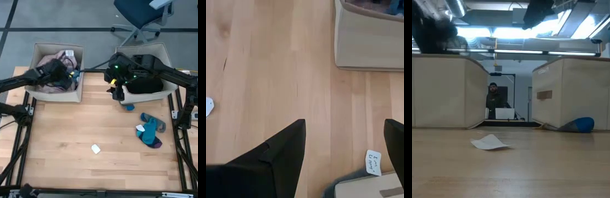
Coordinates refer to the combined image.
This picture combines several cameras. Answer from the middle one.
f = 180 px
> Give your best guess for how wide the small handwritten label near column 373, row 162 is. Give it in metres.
Roughly 0.033 m
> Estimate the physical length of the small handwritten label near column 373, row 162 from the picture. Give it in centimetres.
Roughly 4.9 cm
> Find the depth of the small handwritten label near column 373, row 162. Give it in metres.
Roughly 0.385 m
